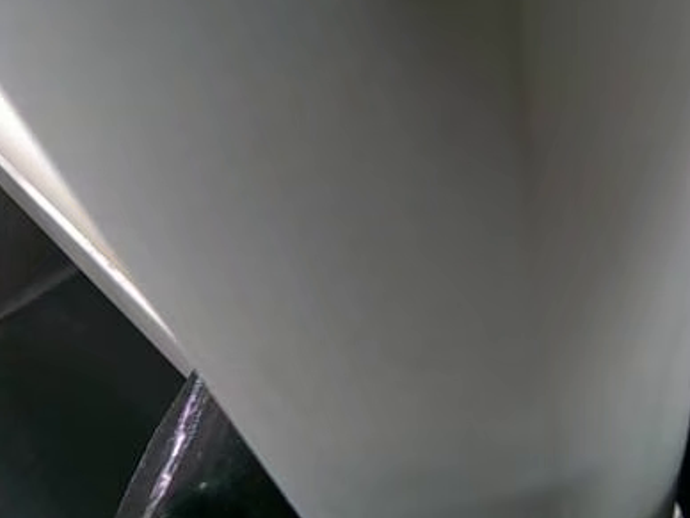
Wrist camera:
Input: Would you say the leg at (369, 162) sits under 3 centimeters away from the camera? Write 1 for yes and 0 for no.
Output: 0
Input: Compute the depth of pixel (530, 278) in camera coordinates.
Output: roughly 5.5 centimeters
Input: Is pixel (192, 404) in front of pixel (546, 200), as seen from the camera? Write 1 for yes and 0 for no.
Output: 0
